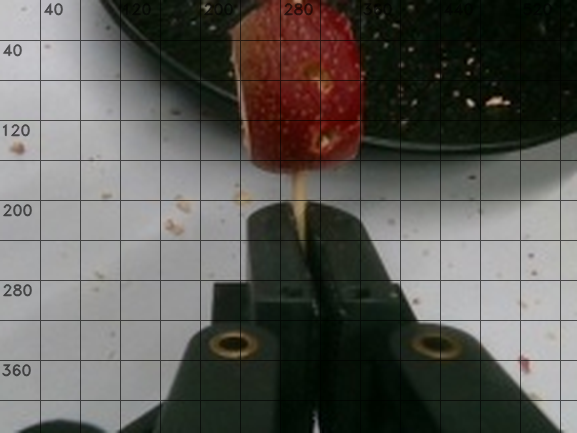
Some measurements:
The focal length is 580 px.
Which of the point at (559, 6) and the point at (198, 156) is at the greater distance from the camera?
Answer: point at (559, 6)
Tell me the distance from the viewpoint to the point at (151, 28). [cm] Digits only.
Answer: 17.5
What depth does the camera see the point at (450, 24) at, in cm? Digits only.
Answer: 22.4
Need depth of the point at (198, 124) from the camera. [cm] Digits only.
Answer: 18.4
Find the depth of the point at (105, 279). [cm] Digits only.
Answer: 14.6
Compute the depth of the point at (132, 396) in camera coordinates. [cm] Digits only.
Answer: 13.0
